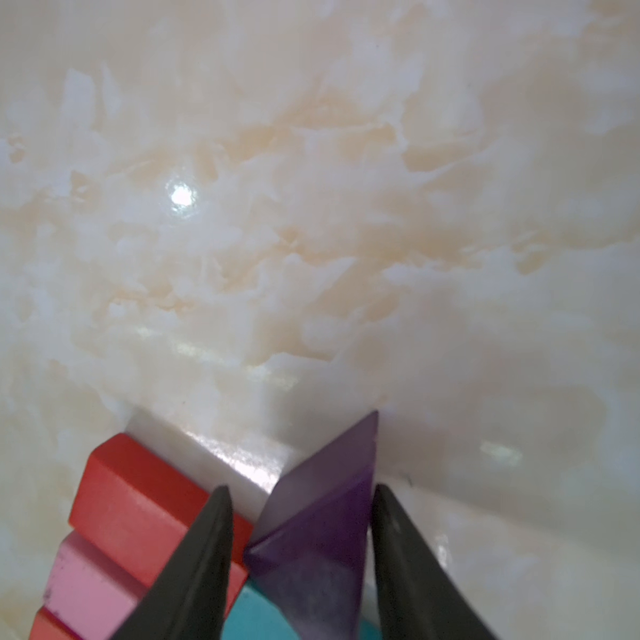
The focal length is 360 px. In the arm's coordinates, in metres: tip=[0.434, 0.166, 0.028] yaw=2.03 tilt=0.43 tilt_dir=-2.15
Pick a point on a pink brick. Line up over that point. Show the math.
Pink brick: at (93, 594)
Going straight down, the gripper lands at: (302, 511)
Offset right in the picture ≈ -0.074 m
Offset up in the picture ≈ -0.043 m
Picture right, in the arm's axes = (cos(yaw), sin(yaw)) = (cos(2.03), sin(2.03)) = (-0.443, 0.896)
Picture up, in the arm's axes = (-sin(yaw), cos(yaw)) = (-0.896, -0.443)
Move = offset right × picture right + offset up × picture up = -0.074 × (-0.443, 0.896) + (-0.043) × (-0.896, -0.443) = (0.071, -0.047) m
Target = tip + move = (0.434, 0.166) + (0.071, -0.047) = (0.505, 0.119) m
Distance to move = √(0.071² + (-0.047)²) = 0.085 m
Lined up already (within 0.02 m)? 0.085 ≥ 0.02, so no
